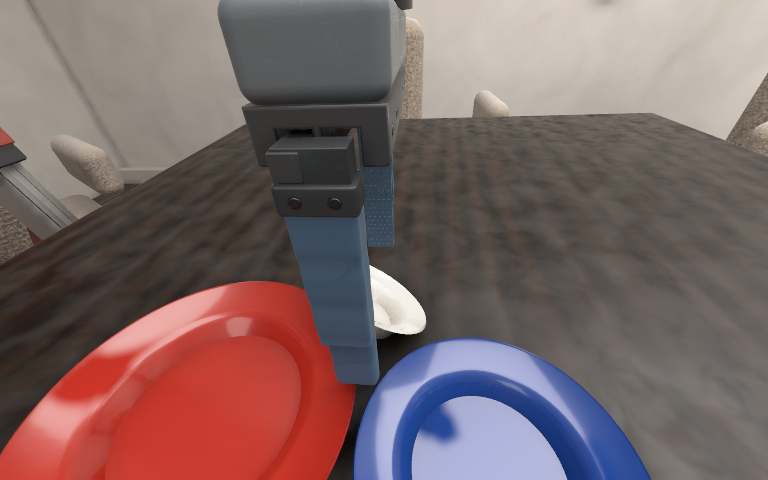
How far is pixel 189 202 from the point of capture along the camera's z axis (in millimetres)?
457

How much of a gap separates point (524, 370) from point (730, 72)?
2699 millimetres

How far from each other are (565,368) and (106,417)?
310 millimetres

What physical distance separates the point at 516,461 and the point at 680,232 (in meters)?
0.342

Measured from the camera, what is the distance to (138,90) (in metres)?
2.110

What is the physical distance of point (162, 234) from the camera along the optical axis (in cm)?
38.5

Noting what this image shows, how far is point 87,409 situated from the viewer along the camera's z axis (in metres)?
0.184

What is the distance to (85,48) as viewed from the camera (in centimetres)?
198.1

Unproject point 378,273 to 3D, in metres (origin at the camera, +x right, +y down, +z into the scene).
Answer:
(-0.005, 0.032, 0.280)

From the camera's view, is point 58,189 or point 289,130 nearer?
point 289,130

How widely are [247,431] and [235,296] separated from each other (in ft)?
0.352

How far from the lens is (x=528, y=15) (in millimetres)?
1663

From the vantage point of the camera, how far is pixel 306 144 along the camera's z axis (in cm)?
8.8

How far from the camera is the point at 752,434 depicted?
175mm

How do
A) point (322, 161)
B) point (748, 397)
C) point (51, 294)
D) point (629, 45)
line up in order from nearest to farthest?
point (322, 161)
point (748, 397)
point (51, 294)
point (629, 45)

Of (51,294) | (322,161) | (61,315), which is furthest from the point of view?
(51,294)

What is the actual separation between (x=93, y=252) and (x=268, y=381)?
32.2 cm

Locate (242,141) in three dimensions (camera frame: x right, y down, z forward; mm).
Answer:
(-339, -236, 705)

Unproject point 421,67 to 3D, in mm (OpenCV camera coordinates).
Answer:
(140, -642, 1096)

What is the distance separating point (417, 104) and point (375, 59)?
1.189 m

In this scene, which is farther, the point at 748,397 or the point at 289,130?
the point at 748,397

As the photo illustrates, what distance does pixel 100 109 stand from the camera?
7.280ft

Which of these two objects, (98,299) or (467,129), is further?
(467,129)
